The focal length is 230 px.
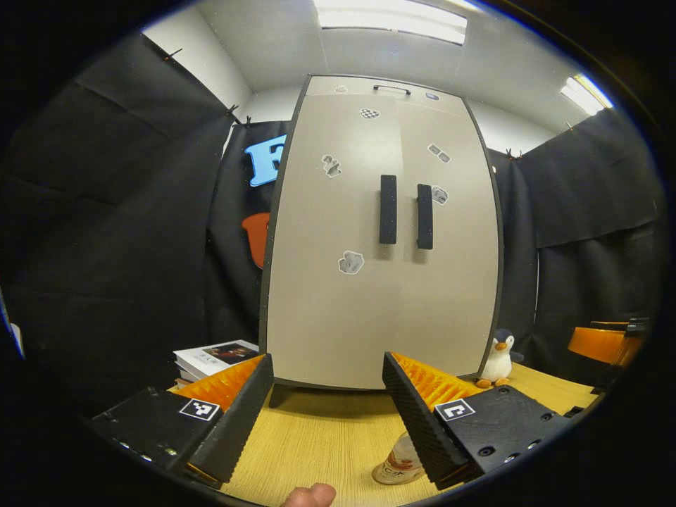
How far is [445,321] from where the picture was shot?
40.0cm

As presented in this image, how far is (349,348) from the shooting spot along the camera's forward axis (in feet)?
1.287

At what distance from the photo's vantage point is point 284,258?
40.7 cm

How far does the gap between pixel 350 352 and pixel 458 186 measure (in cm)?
44.9

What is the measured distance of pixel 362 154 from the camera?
1.392 feet

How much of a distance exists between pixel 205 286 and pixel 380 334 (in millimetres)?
824

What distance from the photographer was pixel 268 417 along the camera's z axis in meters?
0.378

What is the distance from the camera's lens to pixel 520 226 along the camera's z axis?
0.841 meters

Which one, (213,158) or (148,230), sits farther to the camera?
(213,158)

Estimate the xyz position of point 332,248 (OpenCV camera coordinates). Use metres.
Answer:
(-0.011, -0.011, 0.408)

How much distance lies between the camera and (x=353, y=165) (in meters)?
0.422

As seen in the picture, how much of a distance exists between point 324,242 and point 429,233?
0.643ft

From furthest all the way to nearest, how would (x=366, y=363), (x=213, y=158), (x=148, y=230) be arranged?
(x=213, y=158) → (x=148, y=230) → (x=366, y=363)

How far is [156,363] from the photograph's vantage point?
0.528 meters

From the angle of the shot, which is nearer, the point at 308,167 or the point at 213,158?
the point at 308,167

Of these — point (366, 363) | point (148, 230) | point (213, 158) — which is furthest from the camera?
point (213, 158)

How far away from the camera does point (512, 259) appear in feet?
2.772

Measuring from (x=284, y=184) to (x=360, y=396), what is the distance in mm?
686

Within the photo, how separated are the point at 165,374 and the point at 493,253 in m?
1.147

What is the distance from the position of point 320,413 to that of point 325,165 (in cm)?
66.6

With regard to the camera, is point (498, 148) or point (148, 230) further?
point (498, 148)

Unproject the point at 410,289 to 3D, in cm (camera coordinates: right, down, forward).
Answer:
(13.8, 7.5, 40.3)

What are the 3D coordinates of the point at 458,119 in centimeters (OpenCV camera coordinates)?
(33.4, -41.6, 44.5)
